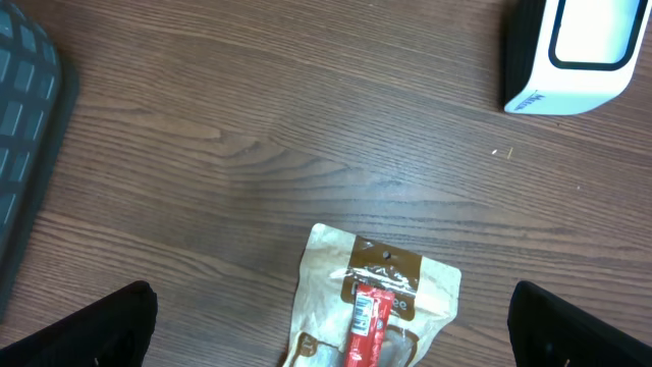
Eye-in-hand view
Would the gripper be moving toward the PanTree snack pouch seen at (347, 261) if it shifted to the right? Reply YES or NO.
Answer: YES
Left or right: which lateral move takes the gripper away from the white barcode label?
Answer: left
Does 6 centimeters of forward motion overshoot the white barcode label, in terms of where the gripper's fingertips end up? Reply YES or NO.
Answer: NO
